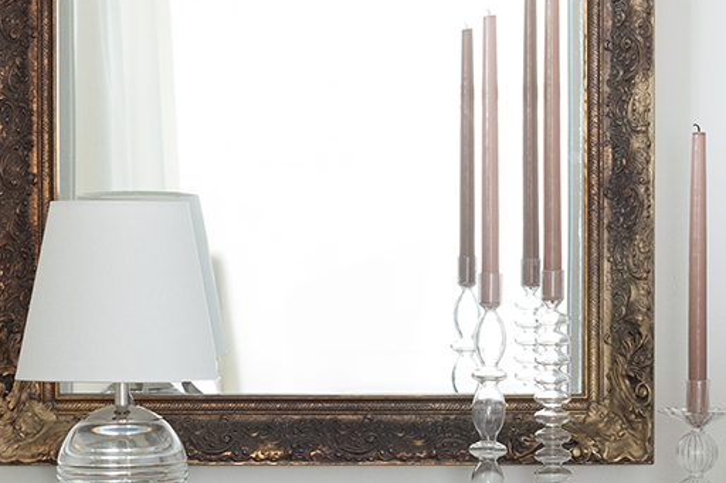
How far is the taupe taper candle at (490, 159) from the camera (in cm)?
190.7
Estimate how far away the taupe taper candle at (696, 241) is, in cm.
183.5
